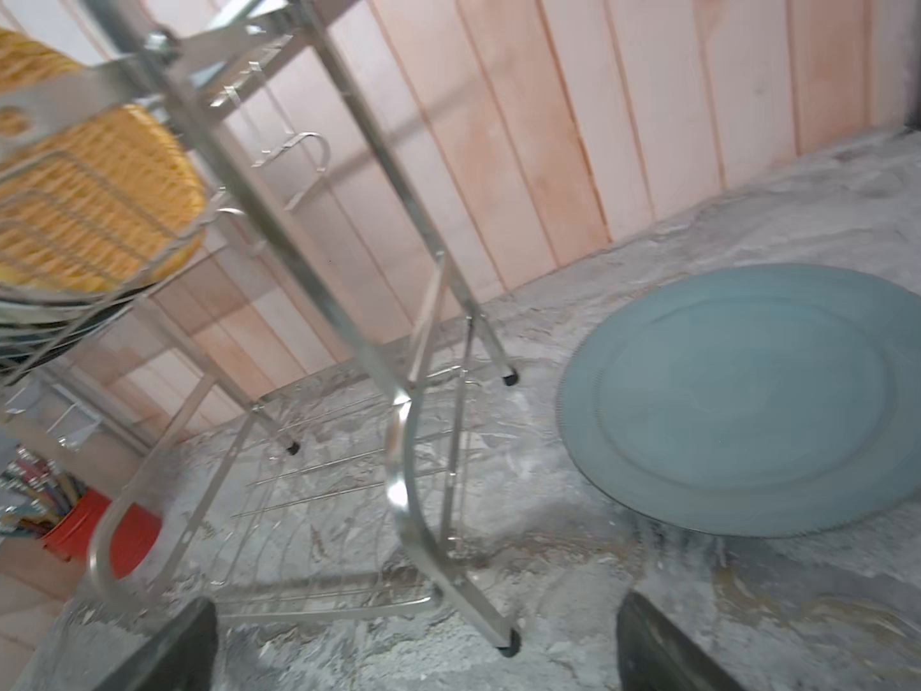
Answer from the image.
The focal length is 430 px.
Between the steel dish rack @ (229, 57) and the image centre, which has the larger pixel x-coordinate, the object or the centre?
the centre
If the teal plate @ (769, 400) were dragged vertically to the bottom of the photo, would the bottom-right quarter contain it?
yes
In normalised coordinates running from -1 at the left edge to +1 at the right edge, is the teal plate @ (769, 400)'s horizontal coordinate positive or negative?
positive
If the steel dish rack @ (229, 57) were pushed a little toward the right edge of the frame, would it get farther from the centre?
no
